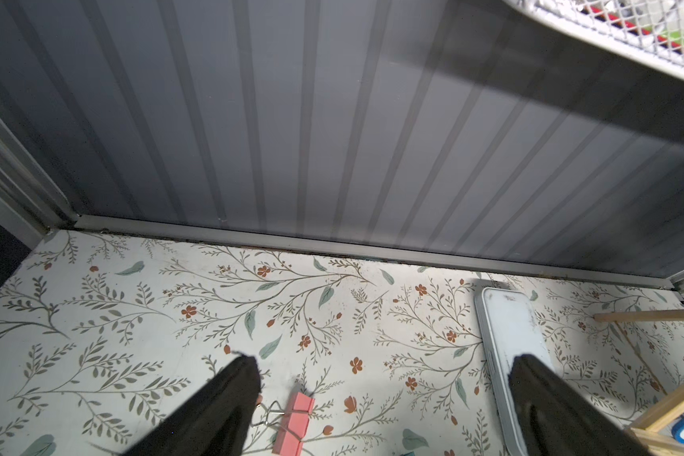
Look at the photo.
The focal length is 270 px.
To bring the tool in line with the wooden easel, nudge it right.
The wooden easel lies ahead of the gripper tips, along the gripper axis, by 103 mm.
